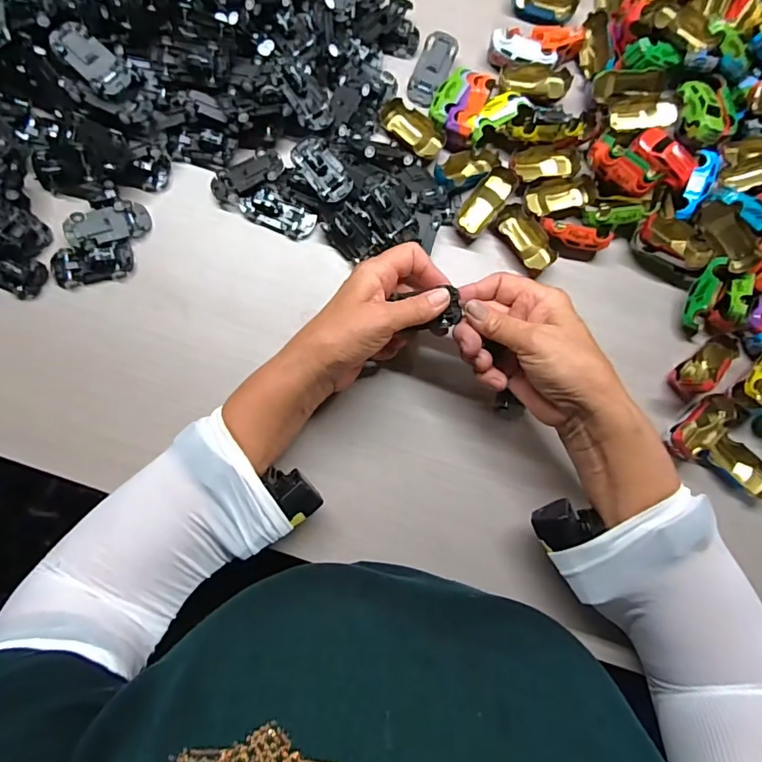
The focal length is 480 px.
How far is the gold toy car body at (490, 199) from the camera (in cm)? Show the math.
Opposite edges: (511, 169), (459, 235)
Actual size ~ 7.5 cm
Apparent size = sqrt((511 - 459)**2 + (235 - 169)**2) = 84 px
Distance from the camera = focal length * actual size / apparent size = 480 * 7.5 / 84 = 42.9 cm
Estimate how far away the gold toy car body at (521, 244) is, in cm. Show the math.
Opposite edges: (502, 210), (549, 266)
Actual size ~ 6.6 cm
Apparent size = sqrt((549 - 502)**2 + (266 - 210)**2) = 73 px
Distance from the camera = focal length * actual size / apparent size = 480 * 6.6 / 73 = 43.4 cm
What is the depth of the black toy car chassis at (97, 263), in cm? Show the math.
Opposite edges: (51, 271), (133, 256)
Actual size ~ 6.9 cm
Apparent size = sqrt((133 - 51)**2 + (271 - 256)**2) = 83 px
Distance from the camera = focal length * actual size / apparent size = 480 * 6.9 / 83 = 39.9 cm
